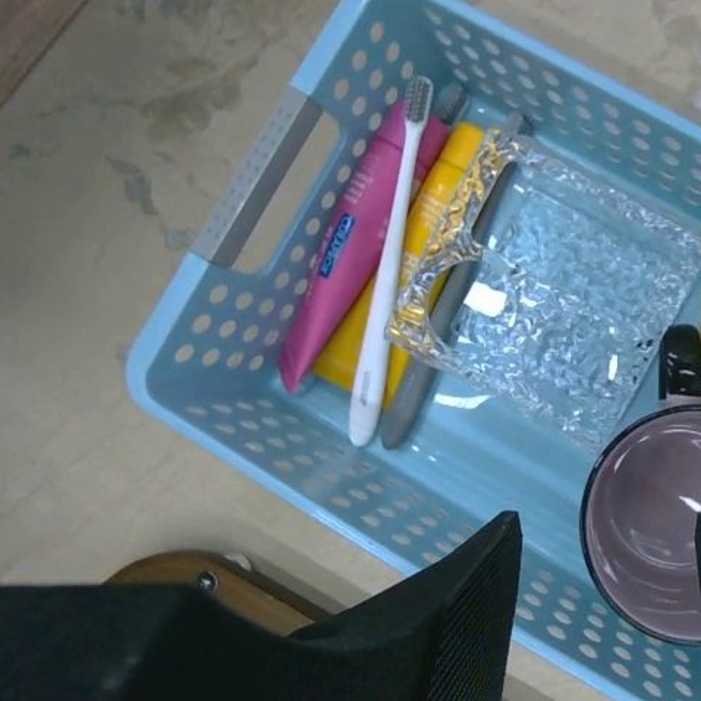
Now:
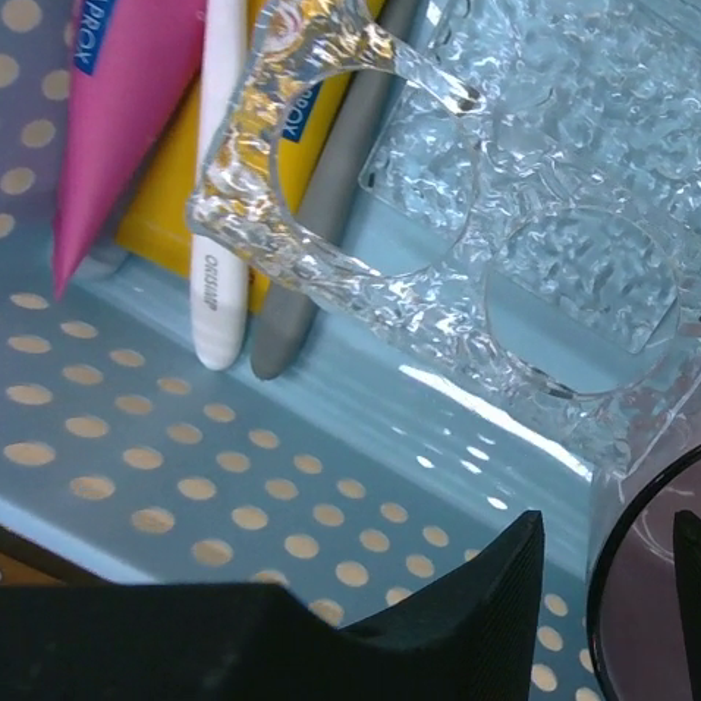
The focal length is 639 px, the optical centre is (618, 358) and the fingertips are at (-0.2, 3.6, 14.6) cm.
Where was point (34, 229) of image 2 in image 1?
[270, 365]
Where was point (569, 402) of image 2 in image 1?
[567, 418]
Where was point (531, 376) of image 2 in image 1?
[548, 405]
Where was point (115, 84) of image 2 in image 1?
[336, 281]
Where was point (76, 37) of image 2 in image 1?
[320, 262]
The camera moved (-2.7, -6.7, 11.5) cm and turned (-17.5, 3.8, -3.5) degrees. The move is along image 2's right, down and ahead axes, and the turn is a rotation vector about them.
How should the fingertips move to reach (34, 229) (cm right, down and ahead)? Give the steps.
Same point in image 1: (270, 365)
Lens distortion: small
With the camera's turn undone = (270, 365) rotated by (17.5, -3.8, 3.5) degrees = (199, 135)
Parallax in x = 199 − 34 = 165 px
Pixels from centre = 199 − 618 = -419 px
Depth = (focal length × move right − pixels from centre × move ahead) / parallax = (639 × (-2.7) − (-419) × 11.5) / 165 = (-1725.3 − (-4818.5)) / 165 = 3093.2 / 165 = 18.7 cm
Right of the camera ≈ -17.4 cm
Down from the camera ≈ -3.8 cm
From the fingertips = (right, down, depth) − fingertips = (-17.4, -3.8, 18.7) − (-0.2, 3.6, 14.6) = (-17.2, -7.4, 4.1) cm
If I closed now, would that point be between the fingertips? no
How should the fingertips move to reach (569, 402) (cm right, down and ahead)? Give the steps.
Same point in image 1: (567, 418)
Lens distortion: small
With the camera's turn undone = (567, 418) rotated by (17.5, -3.8, 3.5) degrees = (525, 216)
Parallax in y = 216 − 402 = -186 px
Pixels from centre = 216 − 358 = -142 px
Depth = (focal length × move down − pixels from centre × move ahead) / parallax = (639 × (-6.7) − (-142) × 11.5) / (-186) = (-4281.3 − (-1633)) / (-186) = -2648.3 / (-186) = 14.2 cm
Right of the camera = (x − centre x) × depth / focal length = (569 − 618) × 14.2 / 639 = -1.1 cm
Down from the camera = (y − centre y) × depth / focal length = (402 − 358) × 14.2 / 639 = 1.0 cm
From the fingertips = (right, down, depth) − fingertips = (-1.1, 1.0, 14.2) − (-0.2, 3.6, 14.6) = (-0.9, -2.6, -0.4) cm
If I closed now, would that point be between the fingertips? no
